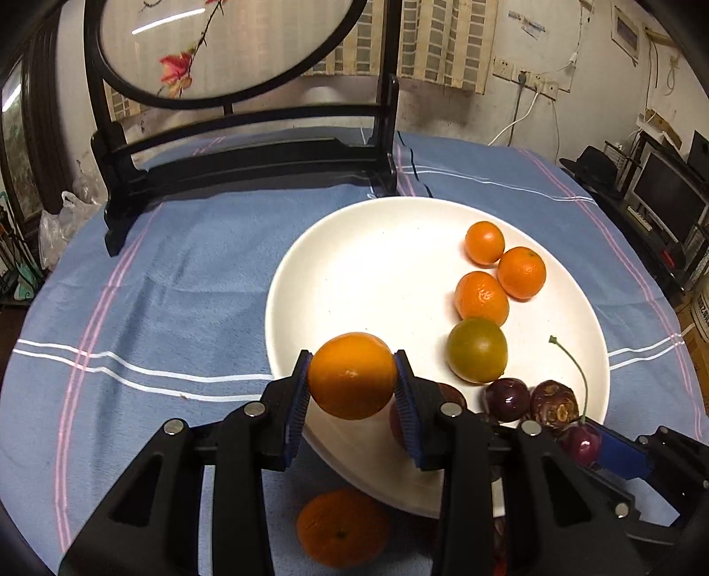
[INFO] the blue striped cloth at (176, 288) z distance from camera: 20.1cm
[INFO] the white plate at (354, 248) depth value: 21.6cm
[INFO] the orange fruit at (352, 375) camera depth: 9.4cm
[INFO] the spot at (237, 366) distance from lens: 16.1cm
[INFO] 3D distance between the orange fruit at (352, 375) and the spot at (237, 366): 10.2cm
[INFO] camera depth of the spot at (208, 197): 29.1cm
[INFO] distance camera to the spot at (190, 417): 13.5cm
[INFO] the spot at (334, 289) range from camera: 19.5cm
